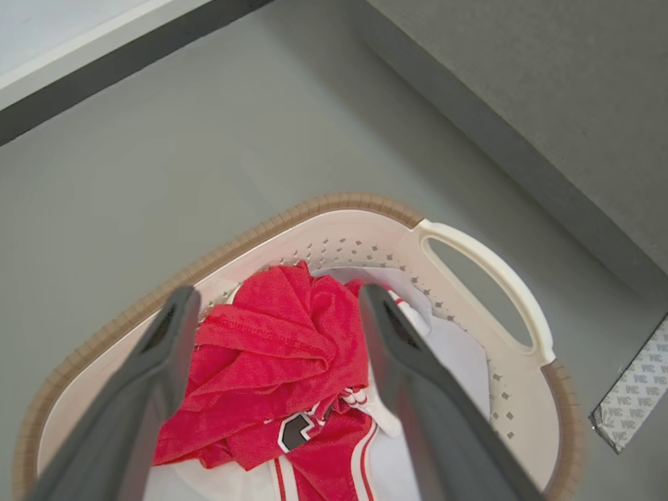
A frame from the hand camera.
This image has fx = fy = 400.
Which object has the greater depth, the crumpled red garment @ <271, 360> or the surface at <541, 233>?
the surface at <541, 233>

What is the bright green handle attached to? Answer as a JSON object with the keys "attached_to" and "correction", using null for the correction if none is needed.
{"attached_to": "the basket", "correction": "The handle is cream-coloured, not bright green."}

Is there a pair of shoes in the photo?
No, there are no shoes in view.

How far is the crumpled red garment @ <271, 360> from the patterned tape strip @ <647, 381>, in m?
around 0.395 meters

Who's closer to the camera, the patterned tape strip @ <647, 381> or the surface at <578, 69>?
the surface at <578, 69>

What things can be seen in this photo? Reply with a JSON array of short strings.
["basket with small holes", "red and white clothes", "grey floor", "dark grey block-like surface", "strip with a repeated printed pattern", "two gripper fingers"]

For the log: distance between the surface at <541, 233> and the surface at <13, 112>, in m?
around 0.597 meters

